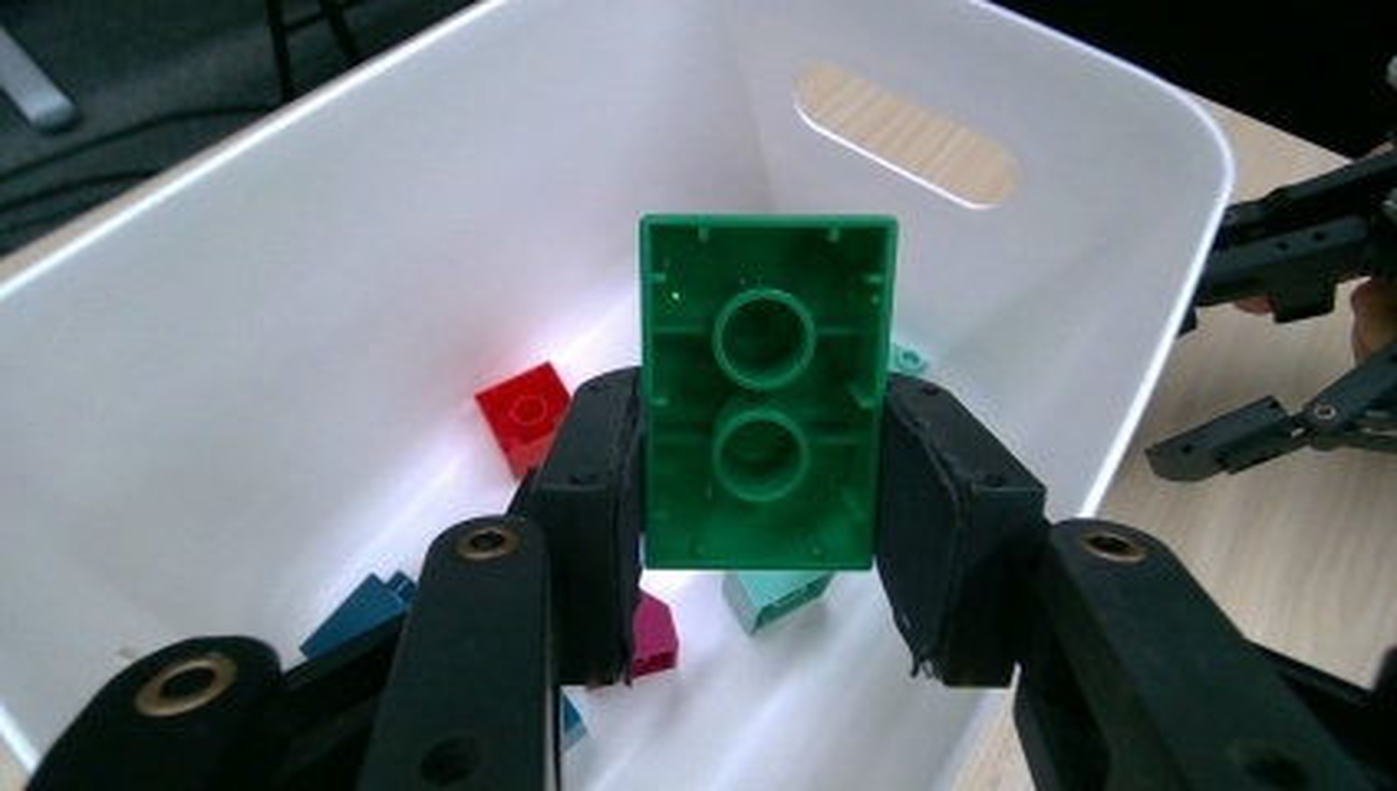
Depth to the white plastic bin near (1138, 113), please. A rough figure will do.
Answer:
19 cm.
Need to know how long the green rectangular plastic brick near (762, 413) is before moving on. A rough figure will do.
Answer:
5 cm.
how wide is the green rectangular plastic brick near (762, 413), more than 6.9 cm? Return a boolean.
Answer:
False
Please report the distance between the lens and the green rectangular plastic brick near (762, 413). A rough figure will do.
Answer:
10 cm.
